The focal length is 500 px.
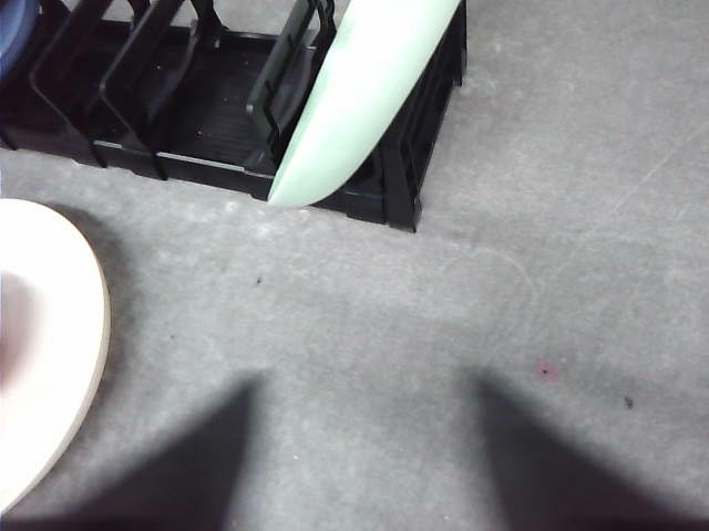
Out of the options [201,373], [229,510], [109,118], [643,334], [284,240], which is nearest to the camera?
[229,510]

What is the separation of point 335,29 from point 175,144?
12.6 cm

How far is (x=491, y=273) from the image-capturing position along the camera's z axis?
26.2 cm

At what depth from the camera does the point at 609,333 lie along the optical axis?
24.0 centimetres

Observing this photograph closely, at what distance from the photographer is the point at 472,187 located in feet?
0.934

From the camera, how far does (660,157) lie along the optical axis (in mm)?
272

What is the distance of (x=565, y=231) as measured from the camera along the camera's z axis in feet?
0.868

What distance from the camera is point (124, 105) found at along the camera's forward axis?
0.276 meters

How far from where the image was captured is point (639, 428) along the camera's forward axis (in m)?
0.222

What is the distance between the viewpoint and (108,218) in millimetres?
322

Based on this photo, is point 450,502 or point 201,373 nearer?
point 450,502

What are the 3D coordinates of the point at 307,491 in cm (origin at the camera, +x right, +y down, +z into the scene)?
(-0.8, 3.3, 7.3)

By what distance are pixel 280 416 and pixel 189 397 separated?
5.1cm

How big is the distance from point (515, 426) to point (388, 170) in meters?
0.132

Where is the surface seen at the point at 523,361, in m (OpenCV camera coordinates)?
(0.077, 0.047, 0.242)

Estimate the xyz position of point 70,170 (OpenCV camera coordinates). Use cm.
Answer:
(-20.1, -6.4, 34.4)

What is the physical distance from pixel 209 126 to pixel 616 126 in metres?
0.250

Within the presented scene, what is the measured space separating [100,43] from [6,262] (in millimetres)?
173

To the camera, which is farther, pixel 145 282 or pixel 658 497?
pixel 145 282

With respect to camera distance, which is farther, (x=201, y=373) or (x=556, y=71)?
(x=556, y=71)

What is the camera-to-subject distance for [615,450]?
22.0cm

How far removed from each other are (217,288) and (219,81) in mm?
154

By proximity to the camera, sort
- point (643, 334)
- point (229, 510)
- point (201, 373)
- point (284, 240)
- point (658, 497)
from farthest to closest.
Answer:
1. point (284, 240)
2. point (201, 373)
3. point (643, 334)
4. point (658, 497)
5. point (229, 510)
